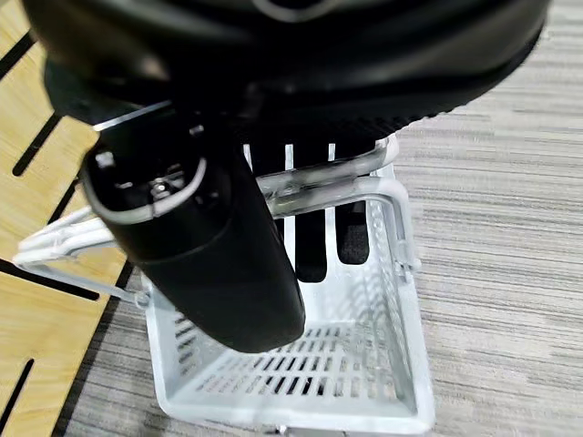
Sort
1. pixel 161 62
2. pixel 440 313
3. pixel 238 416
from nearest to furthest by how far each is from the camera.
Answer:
pixel 161 62, pixel 238 416, pixel 440 313

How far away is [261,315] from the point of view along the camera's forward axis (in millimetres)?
75

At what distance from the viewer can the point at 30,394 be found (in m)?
0.436

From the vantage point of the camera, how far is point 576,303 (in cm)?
56.7

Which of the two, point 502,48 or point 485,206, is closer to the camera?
point 502,48

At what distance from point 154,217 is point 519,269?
2.582 ft

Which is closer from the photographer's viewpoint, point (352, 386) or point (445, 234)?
point (352, 386)

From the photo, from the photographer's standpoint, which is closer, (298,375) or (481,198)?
(298,375)

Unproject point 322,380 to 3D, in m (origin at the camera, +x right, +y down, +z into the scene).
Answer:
(0.034, 0.168, 0.302)

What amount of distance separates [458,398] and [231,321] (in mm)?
639

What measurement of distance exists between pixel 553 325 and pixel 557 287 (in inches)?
3.42

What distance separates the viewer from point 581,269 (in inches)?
23.45

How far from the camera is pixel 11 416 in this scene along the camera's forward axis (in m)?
0.407

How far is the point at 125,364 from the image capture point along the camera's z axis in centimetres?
63.5

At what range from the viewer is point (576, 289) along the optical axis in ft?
1.901

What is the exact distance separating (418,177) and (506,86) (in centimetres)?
47.7

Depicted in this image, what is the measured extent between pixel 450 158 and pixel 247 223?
0.880 metres

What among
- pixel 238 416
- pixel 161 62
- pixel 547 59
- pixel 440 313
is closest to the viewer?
pixel 161 62

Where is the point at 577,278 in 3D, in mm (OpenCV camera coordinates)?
(622, 110, 589)

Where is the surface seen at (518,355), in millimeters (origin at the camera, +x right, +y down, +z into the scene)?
(452, 254, 542)

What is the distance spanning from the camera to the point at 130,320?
2.240 feet

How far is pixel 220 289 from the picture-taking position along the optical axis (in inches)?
2.54

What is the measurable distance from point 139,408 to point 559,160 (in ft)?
3.938
